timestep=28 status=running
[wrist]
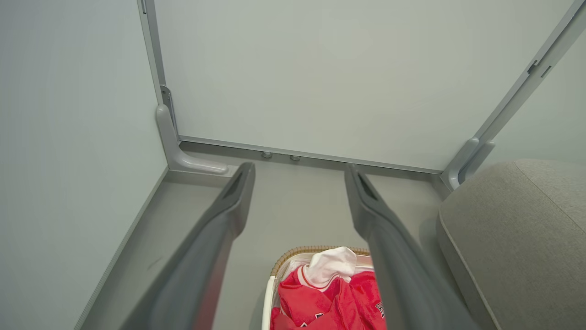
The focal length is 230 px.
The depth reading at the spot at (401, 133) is 714 millimeters.
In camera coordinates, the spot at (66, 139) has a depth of 272 millimeters.
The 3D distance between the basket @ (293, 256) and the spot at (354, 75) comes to 466 millimeters.
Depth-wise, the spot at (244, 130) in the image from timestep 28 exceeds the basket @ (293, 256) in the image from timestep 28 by 282 millimeters.
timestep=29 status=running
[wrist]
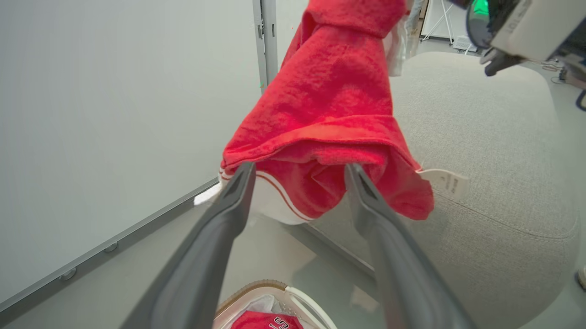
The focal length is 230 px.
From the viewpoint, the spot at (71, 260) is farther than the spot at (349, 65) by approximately 353 millimeters.
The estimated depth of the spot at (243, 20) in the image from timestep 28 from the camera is 499 millimeters.
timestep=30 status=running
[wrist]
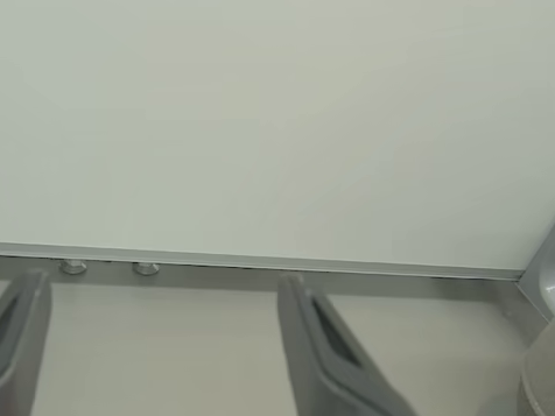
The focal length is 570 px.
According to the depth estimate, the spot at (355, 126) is 707 millimeters from the camera.
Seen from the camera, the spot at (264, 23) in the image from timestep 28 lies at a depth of 505 millimeters.
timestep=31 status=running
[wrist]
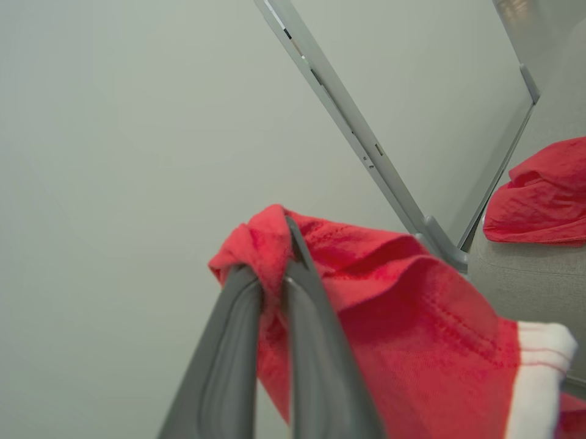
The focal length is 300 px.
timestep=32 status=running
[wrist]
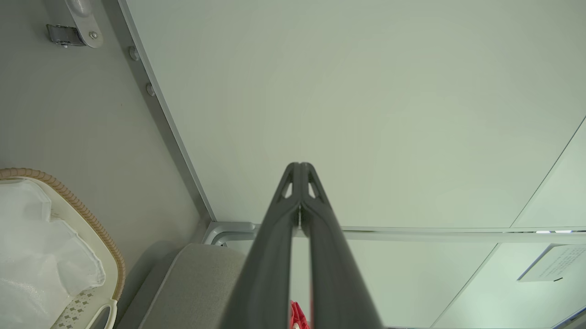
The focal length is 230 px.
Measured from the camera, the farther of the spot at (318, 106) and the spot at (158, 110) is the spot at (158, 110).
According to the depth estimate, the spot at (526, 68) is 460 millimeters from the camera.
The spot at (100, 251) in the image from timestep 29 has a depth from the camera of 589 millimeters.
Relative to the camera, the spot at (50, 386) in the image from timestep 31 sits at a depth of 379 millimeters.
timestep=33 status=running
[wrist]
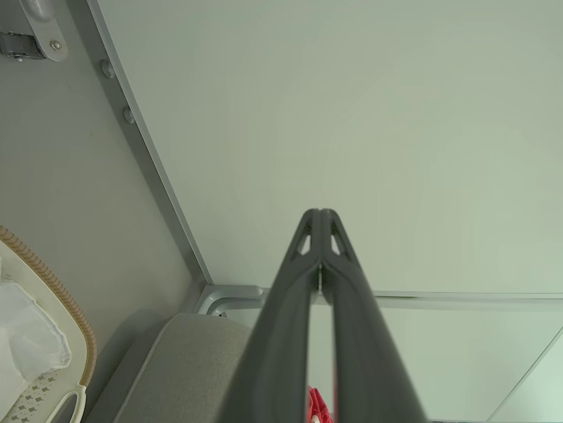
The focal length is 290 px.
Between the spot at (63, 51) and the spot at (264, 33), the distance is 325 millimeters.
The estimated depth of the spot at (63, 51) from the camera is 468 millimeters.
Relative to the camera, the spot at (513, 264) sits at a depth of 667 millimeters.
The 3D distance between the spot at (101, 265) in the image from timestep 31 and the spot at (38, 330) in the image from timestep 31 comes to 115 millimeters.
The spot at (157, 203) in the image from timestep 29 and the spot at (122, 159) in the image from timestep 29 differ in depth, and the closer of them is the spot at (122, 159) in the image from timestep 29.
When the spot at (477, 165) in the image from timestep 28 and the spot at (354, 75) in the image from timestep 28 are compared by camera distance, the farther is the spot at (477, 165) in the image from timestep 28.
